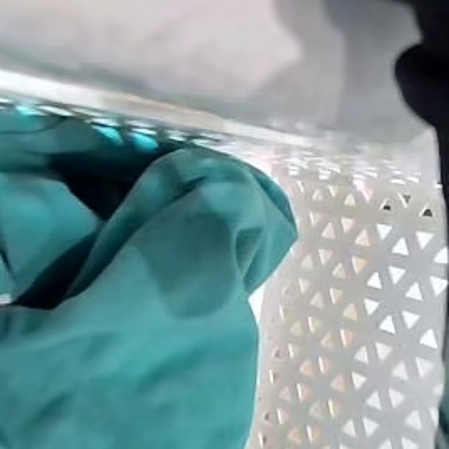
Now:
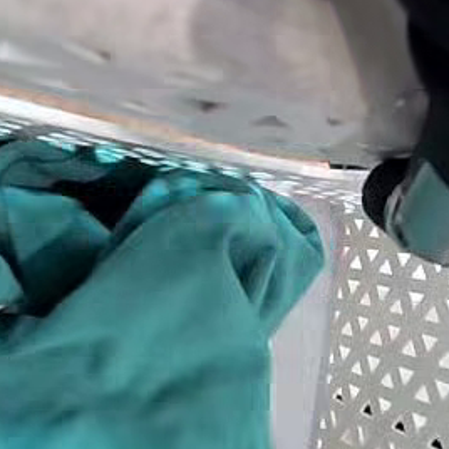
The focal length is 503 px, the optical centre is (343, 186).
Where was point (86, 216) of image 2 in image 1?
moved
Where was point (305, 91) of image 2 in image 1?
moved
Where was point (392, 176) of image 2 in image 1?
moved
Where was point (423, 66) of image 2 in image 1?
on the gripper
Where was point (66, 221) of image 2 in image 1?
moved
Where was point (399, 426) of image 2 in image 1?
out of view
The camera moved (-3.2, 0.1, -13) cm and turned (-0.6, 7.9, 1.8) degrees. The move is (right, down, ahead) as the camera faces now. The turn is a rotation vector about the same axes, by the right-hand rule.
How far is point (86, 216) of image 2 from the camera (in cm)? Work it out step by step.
Same point in image 1: it moved, so can't triangulate
Depth by eye ≈ 13.9 cm
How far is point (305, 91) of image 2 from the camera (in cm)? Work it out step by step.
Same point in image 1: it moved, so can't triangulate
Depth by eye ≈ 7.8 cm
